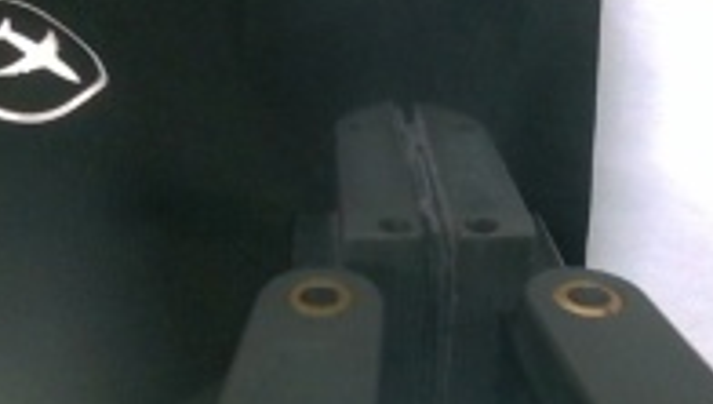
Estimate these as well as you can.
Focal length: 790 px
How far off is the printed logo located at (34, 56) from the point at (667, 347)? Approximately 12.6 centimetres.
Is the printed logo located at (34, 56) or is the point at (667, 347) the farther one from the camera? The printed logo located at (34, 56).
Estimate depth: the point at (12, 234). Approximately 13.0 centimetres.
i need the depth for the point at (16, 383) Approximately 12.3 centimetres.
